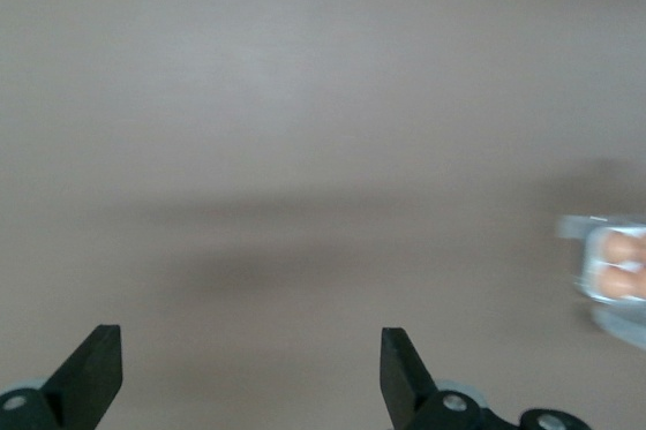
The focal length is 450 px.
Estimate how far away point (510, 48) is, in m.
0.559
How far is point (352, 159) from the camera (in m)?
0.566
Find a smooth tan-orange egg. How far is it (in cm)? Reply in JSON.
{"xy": [616, 284], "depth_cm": 55.0}
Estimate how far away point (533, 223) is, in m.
0.586
